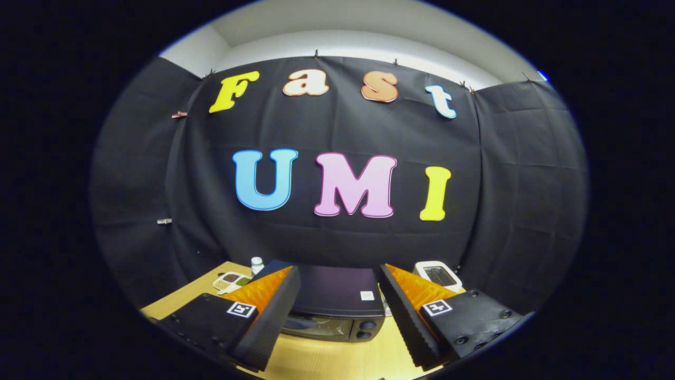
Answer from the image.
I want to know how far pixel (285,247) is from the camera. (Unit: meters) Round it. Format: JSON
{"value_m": 0.82}
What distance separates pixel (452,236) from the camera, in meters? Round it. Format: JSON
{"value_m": 0.85}
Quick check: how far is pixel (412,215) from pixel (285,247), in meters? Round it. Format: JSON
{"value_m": 0.68}
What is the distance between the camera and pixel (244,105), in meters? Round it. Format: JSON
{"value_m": 0.71}
